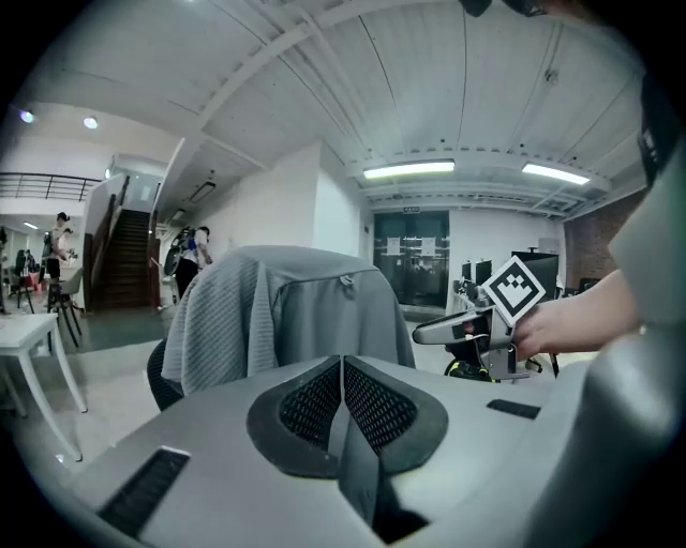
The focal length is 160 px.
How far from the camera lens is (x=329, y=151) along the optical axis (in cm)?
203.8

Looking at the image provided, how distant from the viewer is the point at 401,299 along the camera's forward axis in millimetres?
4011

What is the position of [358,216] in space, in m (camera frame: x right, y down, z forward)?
(0.342, -1.219, 3.127)

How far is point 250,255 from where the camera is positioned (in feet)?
0.66

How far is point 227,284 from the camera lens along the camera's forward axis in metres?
0.16

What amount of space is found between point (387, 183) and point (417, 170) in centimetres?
130.7

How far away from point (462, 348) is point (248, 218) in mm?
3138

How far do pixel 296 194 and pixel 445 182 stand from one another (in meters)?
2.60

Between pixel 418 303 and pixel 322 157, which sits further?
pixel 418 303

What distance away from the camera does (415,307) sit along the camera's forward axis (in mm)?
3855

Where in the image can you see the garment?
(300,311)

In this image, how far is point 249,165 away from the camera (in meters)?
2.33

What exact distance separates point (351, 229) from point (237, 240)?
6.876 feet

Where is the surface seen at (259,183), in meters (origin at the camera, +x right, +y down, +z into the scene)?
(-1.401, -1.620, 2.397)

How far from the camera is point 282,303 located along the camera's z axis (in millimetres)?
218

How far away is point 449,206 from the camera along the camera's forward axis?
302.8cm

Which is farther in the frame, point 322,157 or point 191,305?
point 322,157

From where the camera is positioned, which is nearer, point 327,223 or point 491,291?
point 491,291
